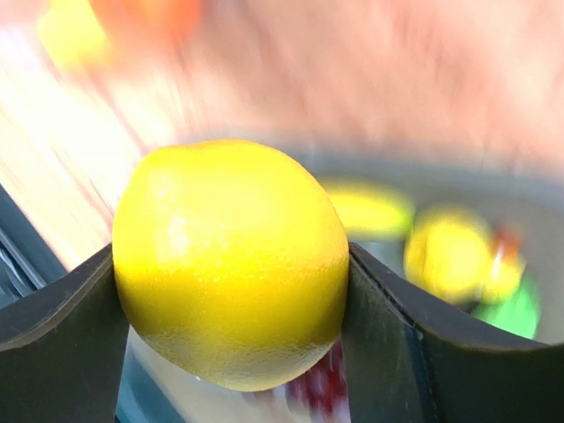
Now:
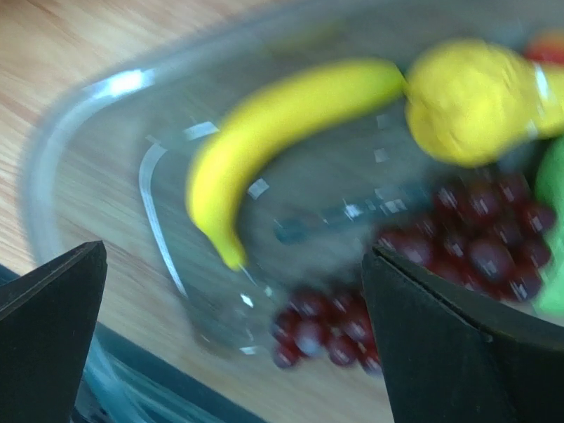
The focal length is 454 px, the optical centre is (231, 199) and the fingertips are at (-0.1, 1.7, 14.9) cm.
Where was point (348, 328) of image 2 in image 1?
[315, 384]
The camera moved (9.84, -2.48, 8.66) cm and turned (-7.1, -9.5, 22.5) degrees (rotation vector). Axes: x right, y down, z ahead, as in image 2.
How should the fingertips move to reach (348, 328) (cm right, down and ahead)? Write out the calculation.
Same point in image 1: (315, 384)
Lens distortion: small
Without the rotation = (315, 384) rotated by (7.1, 9.5, -22.5) degrees = (446, 270)
Parallax in x = 446 − 348 = 98 px
Pixels from centre = 446 − 231 = 215 px
Depth = (focal length × move right − pixels from centre × move ahead) ÷ parallax = (454 × 9.84 − 215 × 8.66) ÷ 98 = (4467.36 − 1861.9) ÷ 98 = 2605.46 ÷ 98 = 26.6 cm
Right of the camera = (x − centre x) × depth ÷ focal length = (348 − 231) × 26.6 ÷ 454 = 6.9 cm
Down from the camera = (y − centre y) × depth ÷ focal length = (328 − 199) × 26.6 ÷ 454 = 7.6 cm
From the fingertips = (right, down, depth) − fingertips = (6.9, 7.6, 26.6) − (-0.1, 1.7, 14.9) = (7.0, 5.9, 11.7) cm
Between the fingers? no
